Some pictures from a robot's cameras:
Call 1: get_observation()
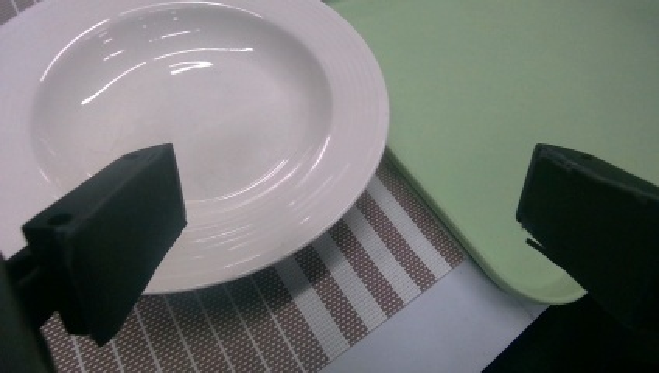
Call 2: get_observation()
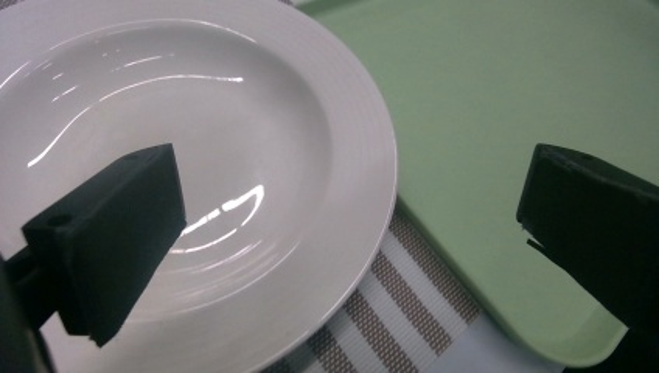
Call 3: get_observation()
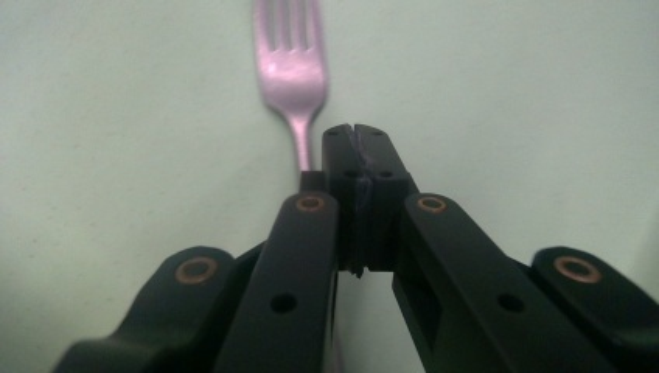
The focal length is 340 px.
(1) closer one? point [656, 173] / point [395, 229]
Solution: point [395, 229]
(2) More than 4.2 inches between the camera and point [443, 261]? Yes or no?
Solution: No.
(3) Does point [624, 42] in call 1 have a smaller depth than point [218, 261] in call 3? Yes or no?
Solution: No.
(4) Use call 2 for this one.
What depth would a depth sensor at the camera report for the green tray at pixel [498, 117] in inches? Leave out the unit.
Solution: 9.1
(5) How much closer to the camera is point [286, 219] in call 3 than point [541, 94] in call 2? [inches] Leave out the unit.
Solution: 6.8
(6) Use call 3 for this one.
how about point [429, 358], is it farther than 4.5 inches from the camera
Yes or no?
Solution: No.
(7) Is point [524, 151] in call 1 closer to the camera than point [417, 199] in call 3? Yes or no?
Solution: No.
